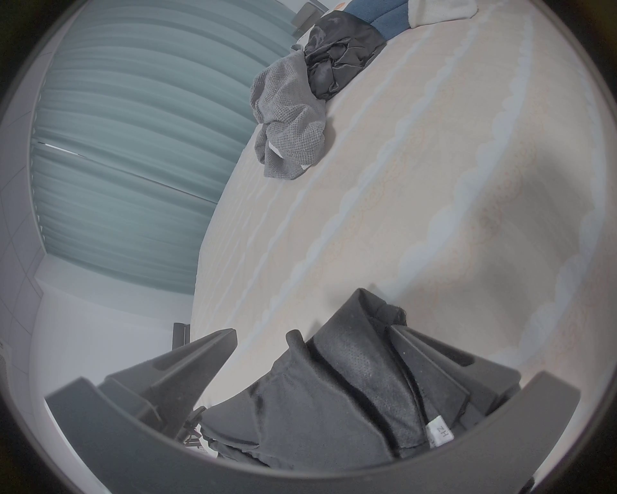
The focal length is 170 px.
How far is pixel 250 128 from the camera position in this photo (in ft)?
3.56

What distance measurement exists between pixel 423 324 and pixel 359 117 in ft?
0.71

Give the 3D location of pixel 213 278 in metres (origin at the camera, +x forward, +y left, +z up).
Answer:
(0.526, 0.331, -0.106)

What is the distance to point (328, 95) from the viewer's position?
0.23m

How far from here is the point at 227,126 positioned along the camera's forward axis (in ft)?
3.33

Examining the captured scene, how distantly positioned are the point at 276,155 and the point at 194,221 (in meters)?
1.64

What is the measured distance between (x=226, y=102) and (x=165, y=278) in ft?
7.36

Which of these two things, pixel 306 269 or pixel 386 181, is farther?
pixel 306 269

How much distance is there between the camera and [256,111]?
226 mm

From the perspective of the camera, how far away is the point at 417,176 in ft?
0.33

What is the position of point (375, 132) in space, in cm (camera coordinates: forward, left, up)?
(13.9, -6.6, 11.5)

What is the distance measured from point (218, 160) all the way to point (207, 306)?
3.918 ft

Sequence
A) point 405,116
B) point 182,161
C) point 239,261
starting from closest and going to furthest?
point 405,116
point 239,261
point 182,161

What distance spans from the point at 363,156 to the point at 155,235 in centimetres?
213.9

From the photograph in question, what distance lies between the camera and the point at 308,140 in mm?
176

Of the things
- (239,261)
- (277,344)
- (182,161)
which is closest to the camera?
(277,344)

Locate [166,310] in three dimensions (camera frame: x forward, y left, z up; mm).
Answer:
(1691, 1875, -833)

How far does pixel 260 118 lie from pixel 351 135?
0.18m

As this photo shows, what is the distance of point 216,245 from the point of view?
630 millimetres

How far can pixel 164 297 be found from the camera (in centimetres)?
179.7

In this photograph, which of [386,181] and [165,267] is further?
[165,267]

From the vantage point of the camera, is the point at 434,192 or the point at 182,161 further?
the point at 182,161

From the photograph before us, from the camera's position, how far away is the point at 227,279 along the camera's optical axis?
14.87 inches
